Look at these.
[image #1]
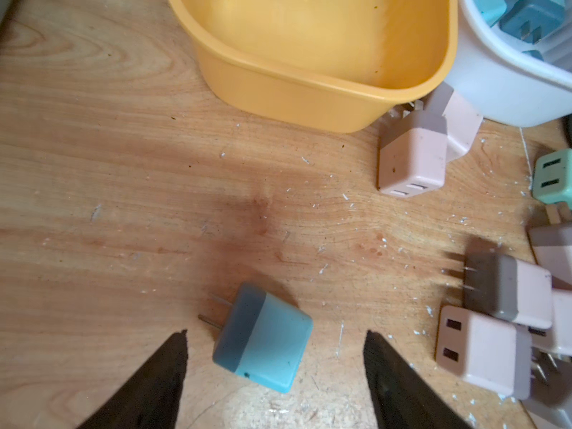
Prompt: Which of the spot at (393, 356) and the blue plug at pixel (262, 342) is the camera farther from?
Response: blue plug at pixel (262, 342)

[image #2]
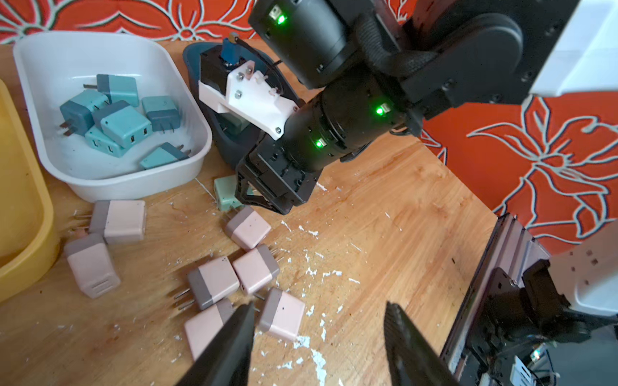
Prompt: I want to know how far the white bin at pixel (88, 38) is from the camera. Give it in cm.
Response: 33.9

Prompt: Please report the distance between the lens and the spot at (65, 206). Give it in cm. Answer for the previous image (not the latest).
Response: 14.1

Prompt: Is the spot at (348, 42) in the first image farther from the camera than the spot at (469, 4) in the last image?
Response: Yep.

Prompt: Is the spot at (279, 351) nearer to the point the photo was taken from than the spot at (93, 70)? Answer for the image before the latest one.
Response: Yep.

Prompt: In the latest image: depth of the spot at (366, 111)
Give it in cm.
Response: 16.4

